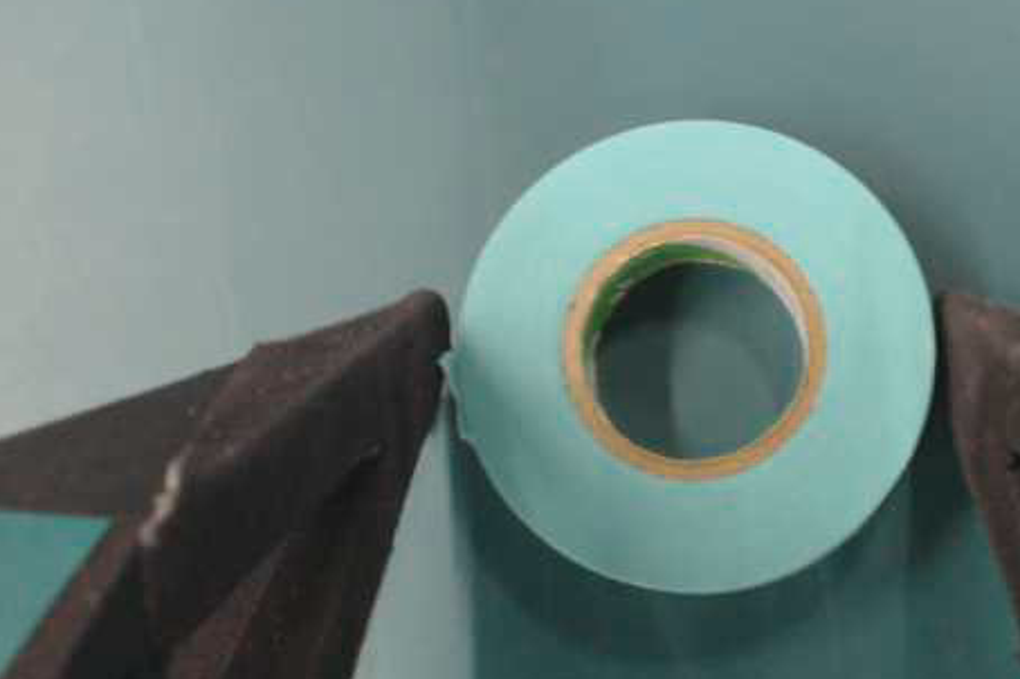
would the tape located at x=648, y=201 be more than 9 centimeters across
Reply YES or NO.
NO
Tell me the distance from the camera to the tape located at x=648, y=201. Report lengths in cm.
17 centimeters
